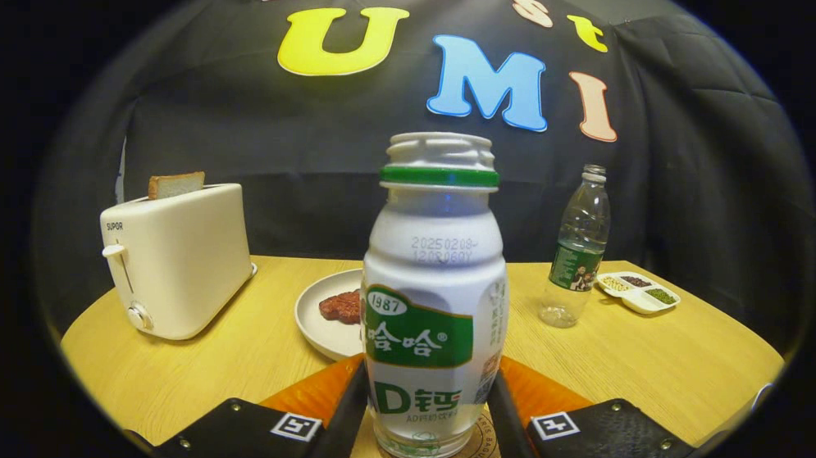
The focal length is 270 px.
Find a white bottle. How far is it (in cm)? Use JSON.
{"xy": [434, 298], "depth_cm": 7.6}
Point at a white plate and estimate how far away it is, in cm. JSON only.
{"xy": [317, 315], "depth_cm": 28.2}
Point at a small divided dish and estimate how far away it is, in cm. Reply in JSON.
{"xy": [640, 290], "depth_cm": 37.4}
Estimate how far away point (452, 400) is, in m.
0.090
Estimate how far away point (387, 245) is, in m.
0.080
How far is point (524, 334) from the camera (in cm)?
28.6
